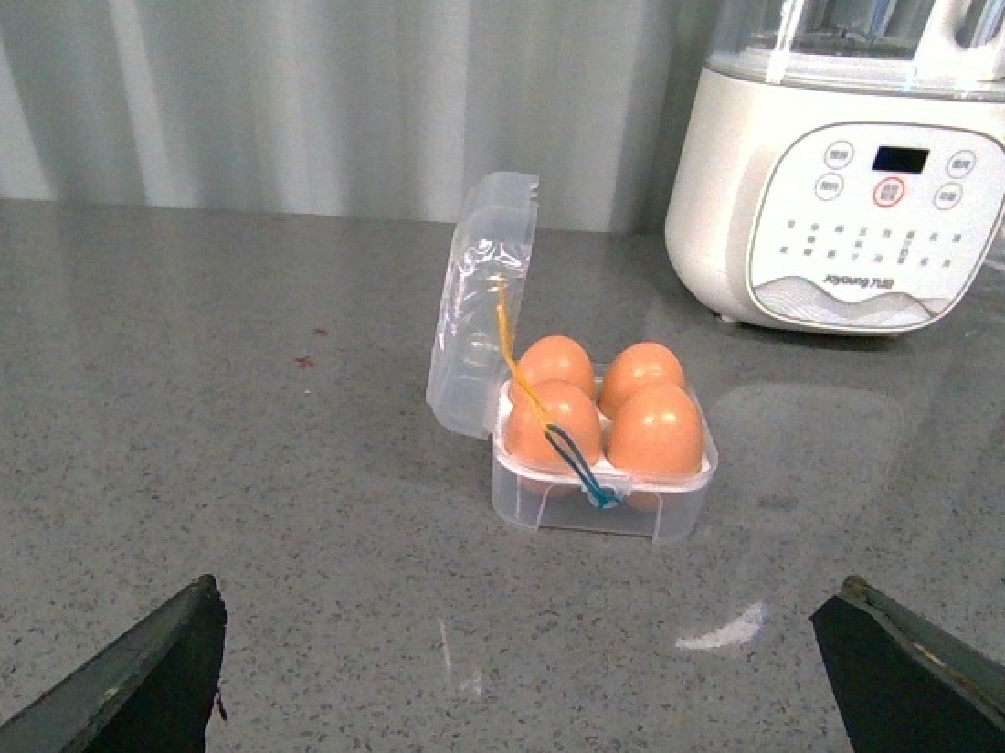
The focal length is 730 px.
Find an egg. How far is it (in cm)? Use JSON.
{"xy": [645, 364], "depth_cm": 34.8}
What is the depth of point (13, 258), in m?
0.60
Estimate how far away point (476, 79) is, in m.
0.68
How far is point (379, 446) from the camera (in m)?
0.38
